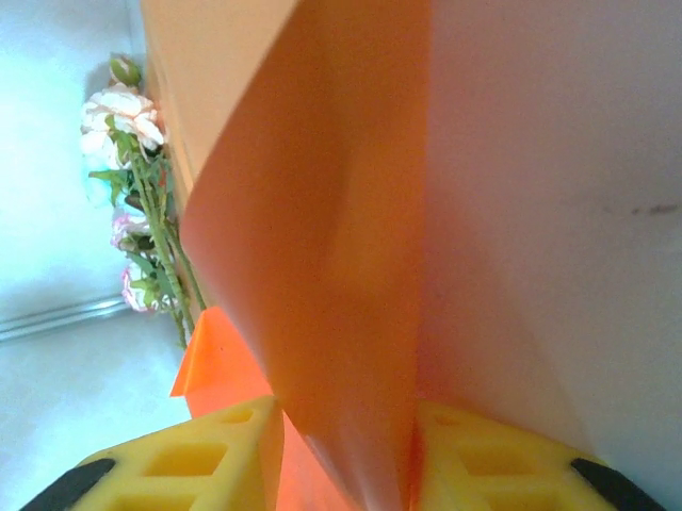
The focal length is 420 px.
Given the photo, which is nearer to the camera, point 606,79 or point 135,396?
point 606,79

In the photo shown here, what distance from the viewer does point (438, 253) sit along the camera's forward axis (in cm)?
8.3

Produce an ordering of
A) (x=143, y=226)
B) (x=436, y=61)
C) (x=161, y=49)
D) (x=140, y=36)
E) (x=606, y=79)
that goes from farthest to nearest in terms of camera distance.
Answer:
(x=143, y=226) > (x=140, y=36) > (x=161, y=49) > (x=436, y=61) > (x=606, y=79)

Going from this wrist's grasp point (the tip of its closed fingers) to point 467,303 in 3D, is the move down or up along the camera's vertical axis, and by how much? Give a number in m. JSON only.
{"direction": "up", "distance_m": 0.028}

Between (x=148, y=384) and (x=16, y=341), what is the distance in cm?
24.6

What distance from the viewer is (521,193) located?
0.06m

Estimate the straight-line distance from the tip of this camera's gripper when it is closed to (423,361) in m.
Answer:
0.02

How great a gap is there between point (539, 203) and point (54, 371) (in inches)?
35.50

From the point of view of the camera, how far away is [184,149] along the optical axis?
26.7cm

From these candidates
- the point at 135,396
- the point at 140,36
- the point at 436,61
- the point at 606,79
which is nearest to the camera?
the point at 606,79

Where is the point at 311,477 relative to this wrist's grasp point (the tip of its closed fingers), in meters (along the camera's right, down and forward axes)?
(-0.013, 0.054, 0.078)

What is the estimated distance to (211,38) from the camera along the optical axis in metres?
0.17

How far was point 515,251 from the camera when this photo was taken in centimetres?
6.7

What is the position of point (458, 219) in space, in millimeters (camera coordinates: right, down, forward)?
(21, -7, 76)

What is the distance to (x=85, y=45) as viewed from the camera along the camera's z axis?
1.385 feet

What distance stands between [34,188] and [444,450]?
635 mm

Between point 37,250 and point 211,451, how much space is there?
2.324 ft

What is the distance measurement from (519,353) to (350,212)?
0.145 feet

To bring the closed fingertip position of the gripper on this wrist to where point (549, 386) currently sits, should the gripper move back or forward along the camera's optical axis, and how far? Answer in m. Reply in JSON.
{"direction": "back", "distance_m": 0.026}

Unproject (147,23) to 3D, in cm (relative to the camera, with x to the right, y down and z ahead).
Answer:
(-14.3, -17.4, 30.8)

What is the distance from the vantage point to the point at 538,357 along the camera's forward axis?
0.07 metres

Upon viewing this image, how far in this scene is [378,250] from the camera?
0.298ft

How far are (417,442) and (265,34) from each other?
0.11 meters

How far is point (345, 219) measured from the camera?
9.3 centimetres

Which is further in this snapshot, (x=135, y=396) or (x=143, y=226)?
(x=135, y=396)

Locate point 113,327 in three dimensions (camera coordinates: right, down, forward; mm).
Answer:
(-448, 135, 822)

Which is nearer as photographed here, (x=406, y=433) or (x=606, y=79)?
(x=606, y=79)
